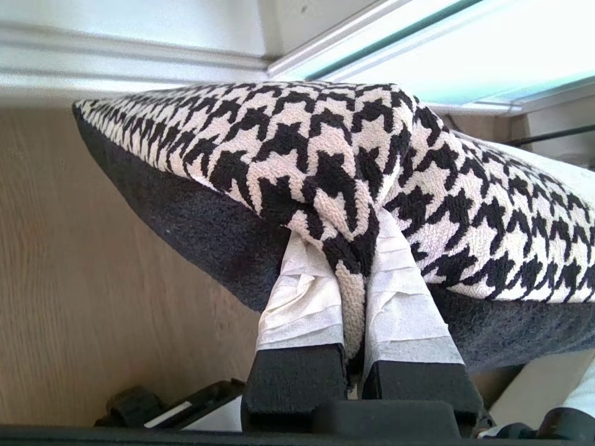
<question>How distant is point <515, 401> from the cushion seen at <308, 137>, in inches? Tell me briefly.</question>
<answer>The estimated distance from point <515, 401> to the cushion seen at <308, 137> is 73.1 in.</answer>
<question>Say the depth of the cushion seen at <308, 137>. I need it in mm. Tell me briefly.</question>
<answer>From the viewpoint of this photo, the cushion seen at <308, 137> is 127 mm away.</answer>
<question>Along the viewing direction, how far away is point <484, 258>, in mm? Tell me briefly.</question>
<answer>Looking through the camera, point <484, 258> is about 140 mm away.</answer>
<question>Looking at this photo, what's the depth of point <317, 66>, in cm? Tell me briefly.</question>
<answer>The z-distance from the camera to point <317, 66> is 80.5 cm.</answer>
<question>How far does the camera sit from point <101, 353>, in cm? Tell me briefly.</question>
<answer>Point <101, 353> sits 71.2 cm from the camera.</answer>
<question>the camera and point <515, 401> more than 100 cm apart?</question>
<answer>Yes</answer>
